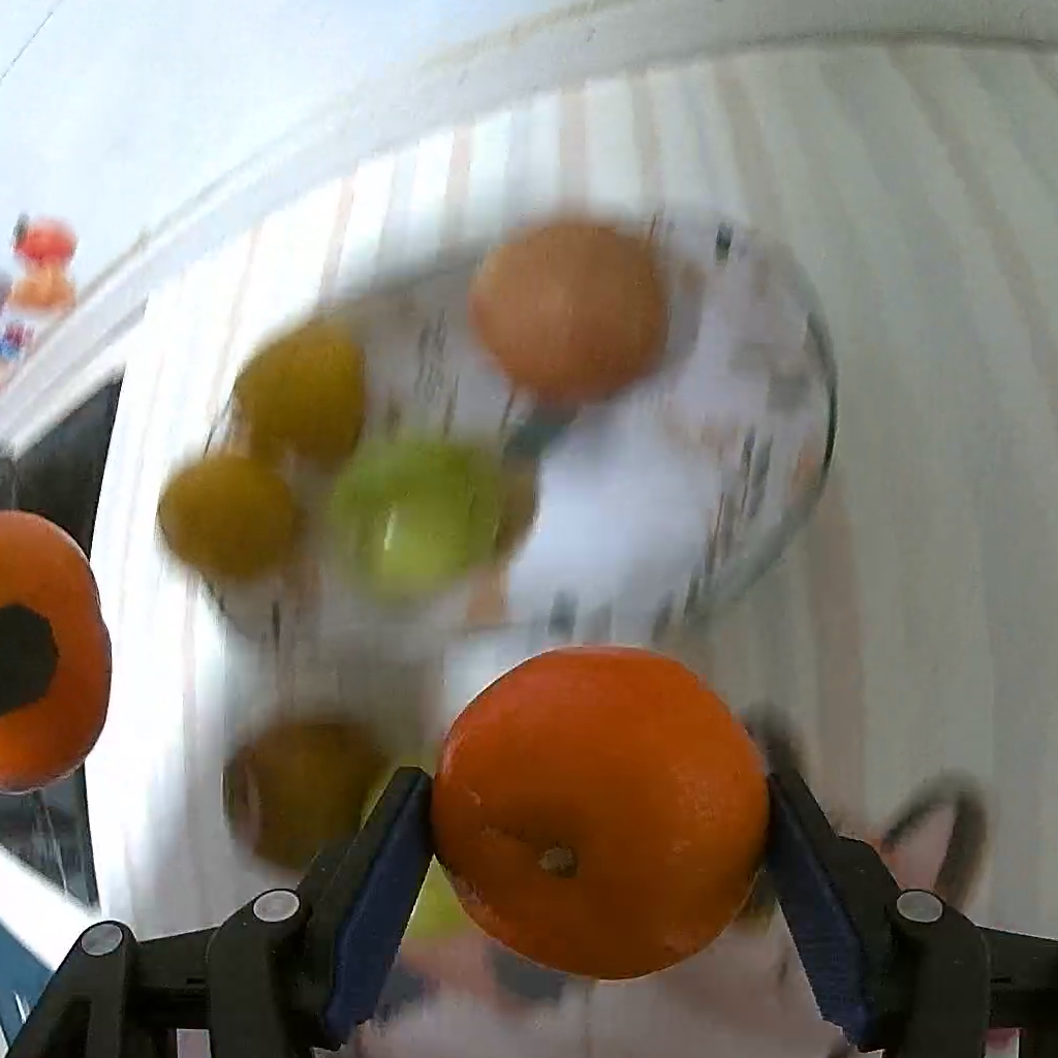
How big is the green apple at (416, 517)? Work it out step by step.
Real size ≈ 5.1 cm
Edges: (416, 436), (416, 597)
Size in pixels = 597 - 436 = 161 px
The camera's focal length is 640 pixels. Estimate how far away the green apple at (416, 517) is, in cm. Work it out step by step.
Depth = focal length × real size / size in pixels = 640 × 5.1 / 161 = 20.3 cm
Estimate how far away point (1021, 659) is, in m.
0.170
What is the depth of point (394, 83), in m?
0.245
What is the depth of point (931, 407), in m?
0.187
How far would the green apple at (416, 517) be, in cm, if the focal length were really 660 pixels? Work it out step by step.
Depth = focal length × real size / size in pixels = 660 × 5.1 / 161 = 20.9 cm
